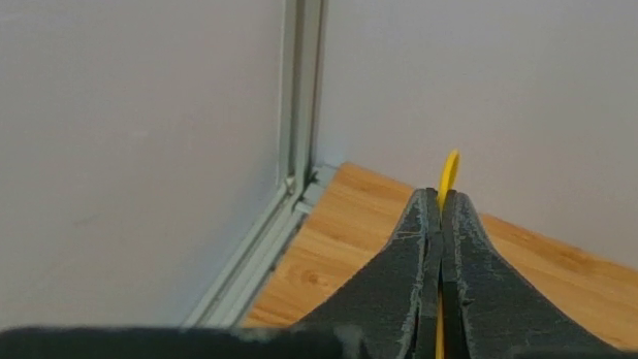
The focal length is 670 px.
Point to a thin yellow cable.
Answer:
(448, 171)

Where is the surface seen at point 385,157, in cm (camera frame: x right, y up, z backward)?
(7.3, 2.4, -71.5)

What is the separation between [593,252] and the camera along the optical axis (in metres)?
0.675

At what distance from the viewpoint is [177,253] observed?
1.928 feet

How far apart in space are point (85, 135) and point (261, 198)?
0.321 metres

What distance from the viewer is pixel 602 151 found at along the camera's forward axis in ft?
1.910

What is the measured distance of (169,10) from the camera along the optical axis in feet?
1.448

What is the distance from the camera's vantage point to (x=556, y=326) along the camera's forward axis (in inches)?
2.98

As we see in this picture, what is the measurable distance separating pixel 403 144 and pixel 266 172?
0.470ft

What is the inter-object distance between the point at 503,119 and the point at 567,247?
0.565 feet

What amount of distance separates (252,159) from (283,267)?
107mm

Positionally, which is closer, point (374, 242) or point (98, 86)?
point (98, 86)

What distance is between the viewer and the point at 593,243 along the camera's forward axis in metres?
0.666

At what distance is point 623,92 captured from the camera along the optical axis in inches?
20.95

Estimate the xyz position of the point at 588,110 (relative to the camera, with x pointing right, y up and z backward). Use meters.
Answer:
(0.238, 0.060, -0.559)

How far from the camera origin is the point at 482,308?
0.084m

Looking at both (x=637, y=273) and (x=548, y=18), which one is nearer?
(x=548, y=18)

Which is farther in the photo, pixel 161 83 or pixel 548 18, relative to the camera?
pixel 548 18
